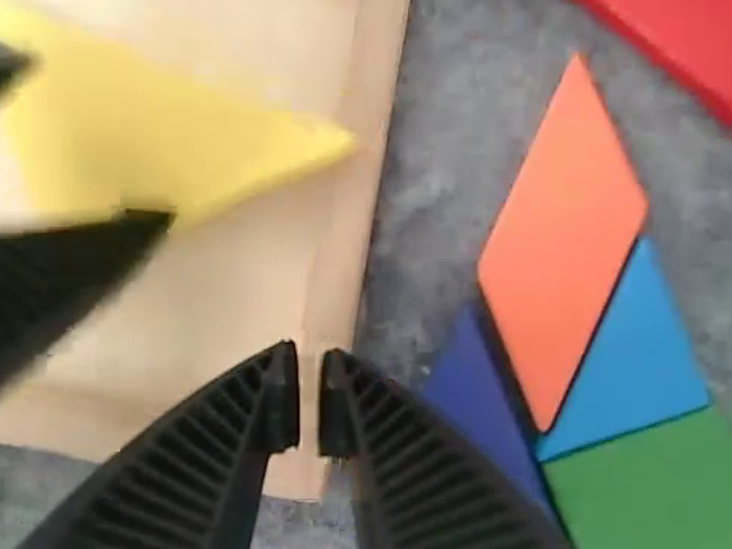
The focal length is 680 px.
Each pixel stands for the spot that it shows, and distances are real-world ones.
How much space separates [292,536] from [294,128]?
0.279 ft

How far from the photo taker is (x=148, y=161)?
0.14m

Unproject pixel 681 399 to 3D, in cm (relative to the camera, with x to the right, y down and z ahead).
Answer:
(5.9, 2.4, 13.2)

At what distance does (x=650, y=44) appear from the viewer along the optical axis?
0.451 ft

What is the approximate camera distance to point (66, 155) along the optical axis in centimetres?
14.5

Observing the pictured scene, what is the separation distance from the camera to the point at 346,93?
0.471ft

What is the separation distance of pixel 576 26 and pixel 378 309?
0.07m

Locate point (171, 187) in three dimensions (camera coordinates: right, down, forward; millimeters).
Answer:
(-40, -18, 141)

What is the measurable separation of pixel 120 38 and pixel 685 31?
119 mm

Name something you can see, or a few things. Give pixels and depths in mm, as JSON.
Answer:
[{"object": "green square", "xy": [659, 516], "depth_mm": 131}, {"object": "red triangle", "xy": [705, 0], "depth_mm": 135}, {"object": "light blue triangle", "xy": [630, 365], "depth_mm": 133}]

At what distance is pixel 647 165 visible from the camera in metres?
0.14

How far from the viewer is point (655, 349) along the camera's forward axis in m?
0.13

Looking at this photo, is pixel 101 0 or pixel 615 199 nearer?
pixel 615 199

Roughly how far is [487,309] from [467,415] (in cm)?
2.2

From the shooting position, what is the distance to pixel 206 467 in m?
0.09

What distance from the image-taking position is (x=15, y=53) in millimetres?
121
